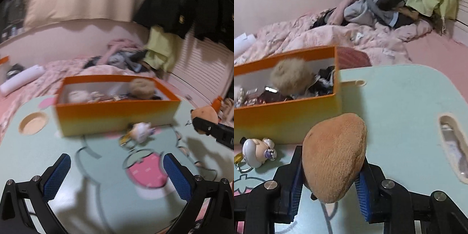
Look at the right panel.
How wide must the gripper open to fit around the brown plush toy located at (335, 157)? 3.5cm.
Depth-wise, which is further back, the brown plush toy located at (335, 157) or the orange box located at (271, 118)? The orange box.
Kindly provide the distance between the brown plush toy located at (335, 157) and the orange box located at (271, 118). 11.1cm.
